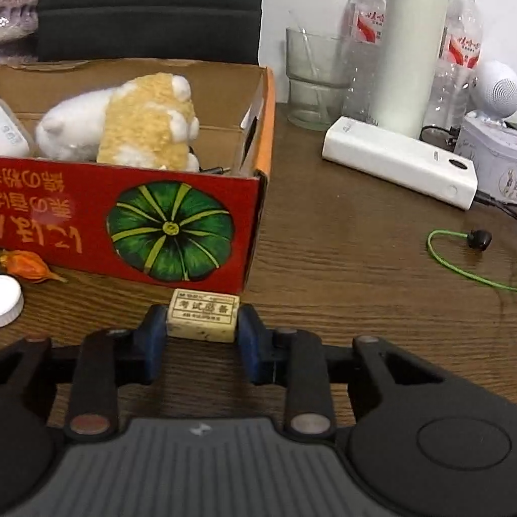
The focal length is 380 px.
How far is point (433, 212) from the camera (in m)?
0.270
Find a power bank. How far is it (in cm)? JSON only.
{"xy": [397, 160], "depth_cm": 29.2}
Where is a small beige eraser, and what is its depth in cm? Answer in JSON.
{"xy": [202, 313], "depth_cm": 13.1}
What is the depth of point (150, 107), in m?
0.212
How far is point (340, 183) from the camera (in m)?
0.301
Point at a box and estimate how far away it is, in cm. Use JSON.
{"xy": [49, 214], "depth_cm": 17.5}
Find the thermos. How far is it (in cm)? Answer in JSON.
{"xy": [410, 37], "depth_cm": 29.0}
